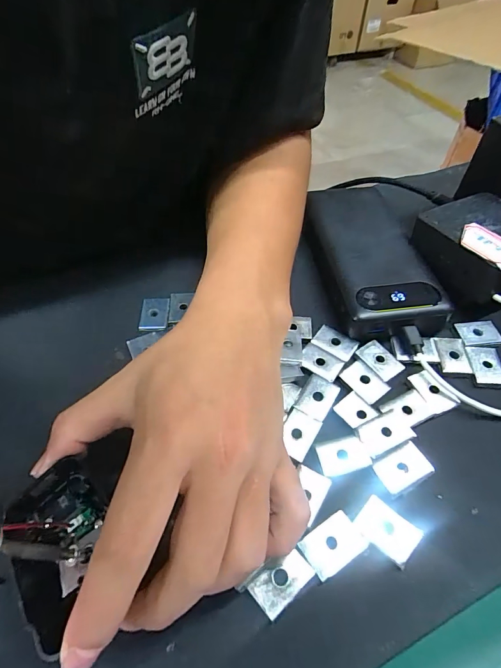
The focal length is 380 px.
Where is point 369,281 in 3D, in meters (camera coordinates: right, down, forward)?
(0.083, -0.037, 0.267)

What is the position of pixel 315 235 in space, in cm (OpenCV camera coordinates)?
(5.3, -8.0, 30.9)

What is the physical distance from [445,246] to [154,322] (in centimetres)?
21.6

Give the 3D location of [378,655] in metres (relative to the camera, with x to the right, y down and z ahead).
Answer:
(0.054, 0.137, 0.161)

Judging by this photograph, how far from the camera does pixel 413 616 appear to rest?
0.553 feet

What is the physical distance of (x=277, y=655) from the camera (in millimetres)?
164

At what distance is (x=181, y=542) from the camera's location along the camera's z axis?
14.6cm

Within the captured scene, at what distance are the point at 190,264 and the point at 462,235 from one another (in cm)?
20.2

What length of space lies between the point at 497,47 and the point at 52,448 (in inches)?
82.31

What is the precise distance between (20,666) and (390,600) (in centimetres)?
16.2

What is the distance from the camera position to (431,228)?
0.926 ft

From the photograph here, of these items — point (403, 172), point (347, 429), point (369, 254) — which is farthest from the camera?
point (403, 172)

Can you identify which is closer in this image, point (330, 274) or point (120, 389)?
point (120, 389)

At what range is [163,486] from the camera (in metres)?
0.14

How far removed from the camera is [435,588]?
0.575 ft

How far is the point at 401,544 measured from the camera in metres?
0.18

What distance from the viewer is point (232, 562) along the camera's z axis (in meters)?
0.15

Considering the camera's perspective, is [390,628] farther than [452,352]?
No

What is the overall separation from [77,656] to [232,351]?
0.12 meters

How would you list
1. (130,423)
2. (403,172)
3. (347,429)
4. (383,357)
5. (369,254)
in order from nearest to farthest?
(130,423) → (347,429) → (383,357) → (369,254) → (403,172)

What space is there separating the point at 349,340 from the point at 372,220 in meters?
0.12

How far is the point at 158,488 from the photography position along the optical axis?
0.14 meters

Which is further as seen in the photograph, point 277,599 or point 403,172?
point 403,172
